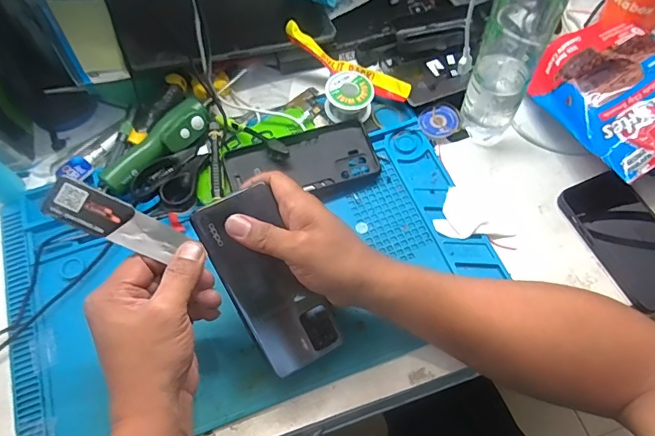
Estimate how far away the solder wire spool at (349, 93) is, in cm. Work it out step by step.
Edges: (348, 71), (348, 120)
Real size across the view ≈ 5.7 cm
Size in pixels = 120 - 71 = 49 px
Focal length ≈ 430 px
Distance from the camera = focal length · real size / size in pixels = 430 · 5.7 / 49 = 50.0 cm
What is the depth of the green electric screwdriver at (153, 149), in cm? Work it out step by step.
Edges: (107, 191), (207, 108)
Real size across the view ≈ 14.2 cm
Size in pixels = √((207 - 107)² + (191 - 108)²) = 130 px
Distance from the camera = focal length · real size / size in pixels = 430 · 14.2 / 130 = 47.0 cm
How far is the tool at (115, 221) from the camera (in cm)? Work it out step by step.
Edges: (49, 192), (177, 251)
Real size across the view ≈ 10.9 cm
Size in pixels = √((177 - 49)² + (251 - 192)²) = 141 px
Distance from the camera = focal length · real size / size in pixels = 430 · 10.9 / 141 = 33.2 cm
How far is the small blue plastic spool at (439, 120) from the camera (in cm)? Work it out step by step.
Edges: (418, 122), (459, 122)
Real size across the view ≈ 4.8 cm
Size in pixels = 459 - 418 = 41 px
Distance from the camera = focal length · real size / size in pixels = 430 · 4.8 / 41 = 50.3 cm
